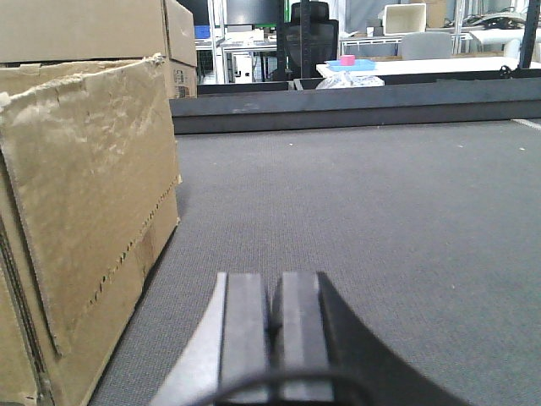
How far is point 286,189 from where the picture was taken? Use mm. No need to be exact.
around 604 mm
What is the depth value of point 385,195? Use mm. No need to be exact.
around 564 mm
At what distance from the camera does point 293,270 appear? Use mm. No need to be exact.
around 399 mm
